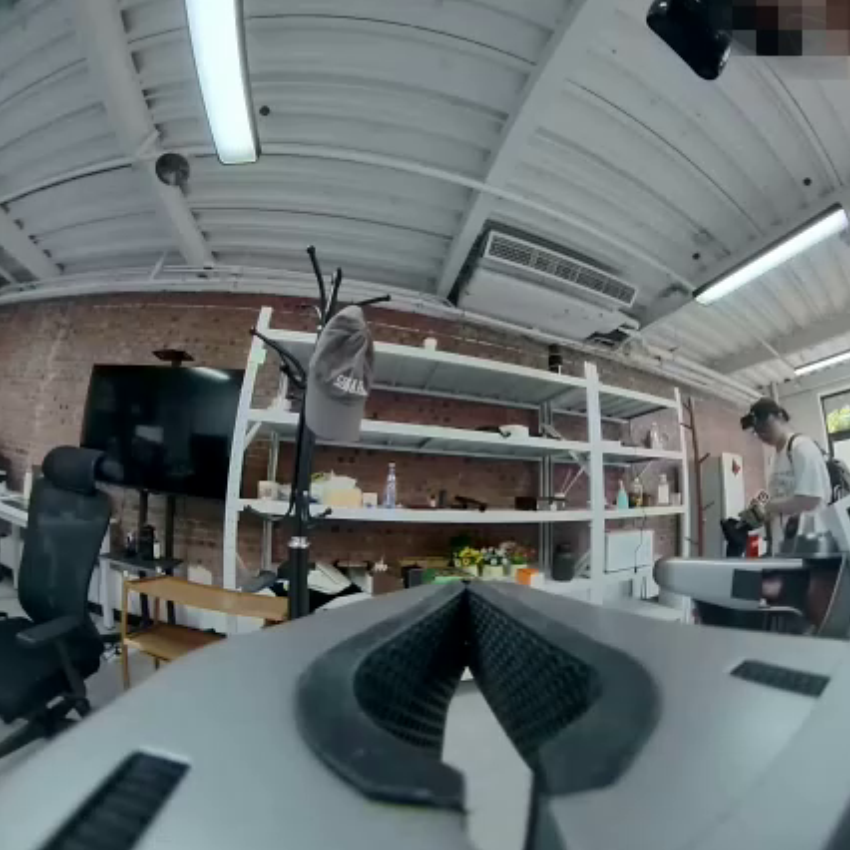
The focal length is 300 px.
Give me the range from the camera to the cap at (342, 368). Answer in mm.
558 mm

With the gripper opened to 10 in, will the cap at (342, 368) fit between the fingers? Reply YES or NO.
YES

